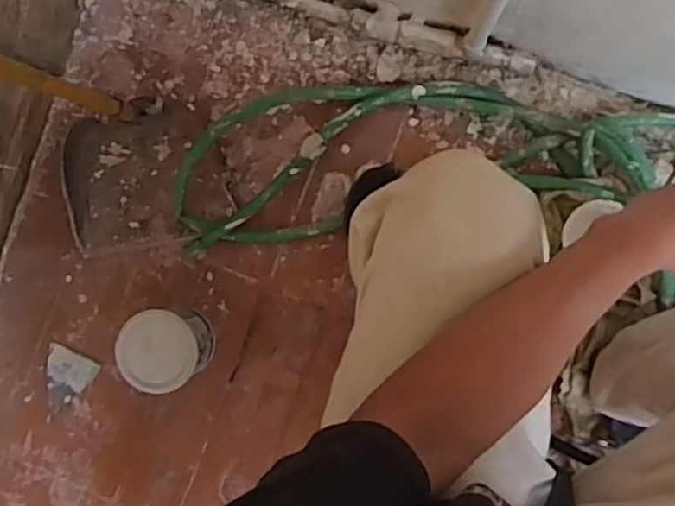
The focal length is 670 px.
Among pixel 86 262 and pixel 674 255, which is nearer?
pixel 674 255

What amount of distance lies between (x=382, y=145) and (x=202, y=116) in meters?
0.28

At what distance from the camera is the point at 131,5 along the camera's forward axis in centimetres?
102.8

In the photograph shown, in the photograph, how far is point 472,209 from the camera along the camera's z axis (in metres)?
0.49

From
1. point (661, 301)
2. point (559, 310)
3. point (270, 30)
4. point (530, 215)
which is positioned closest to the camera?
point (559, 310)

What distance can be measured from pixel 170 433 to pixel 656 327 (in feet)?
2.28

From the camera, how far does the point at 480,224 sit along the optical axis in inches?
19.34

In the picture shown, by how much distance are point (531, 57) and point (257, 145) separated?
0.41 meters

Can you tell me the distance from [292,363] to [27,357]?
42.7 centimetres

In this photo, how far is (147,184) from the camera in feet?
3.39

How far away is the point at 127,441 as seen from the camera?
1.04 m

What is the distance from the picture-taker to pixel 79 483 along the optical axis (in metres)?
1.06

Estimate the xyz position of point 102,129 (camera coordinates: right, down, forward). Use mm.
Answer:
(-357, -187, 1009)

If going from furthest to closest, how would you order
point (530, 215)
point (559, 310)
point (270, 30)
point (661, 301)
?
1. point (270, 30)
2. point (661, 301)
3. point (530, 215)
4. point (559, 310)

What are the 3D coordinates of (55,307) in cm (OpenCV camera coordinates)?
(-44.5, 8.7, 104.7)

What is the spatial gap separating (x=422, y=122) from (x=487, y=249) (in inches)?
21.02

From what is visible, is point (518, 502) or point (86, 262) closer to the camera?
point (518, 502)

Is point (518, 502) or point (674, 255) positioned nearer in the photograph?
point (674, 255)

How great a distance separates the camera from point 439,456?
1.405 feet

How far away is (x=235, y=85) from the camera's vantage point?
1.02 metres

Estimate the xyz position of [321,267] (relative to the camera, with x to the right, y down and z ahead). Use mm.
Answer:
(-25, 21, 1008)

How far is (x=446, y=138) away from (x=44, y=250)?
0.64 m

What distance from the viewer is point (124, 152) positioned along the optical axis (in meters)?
1.04
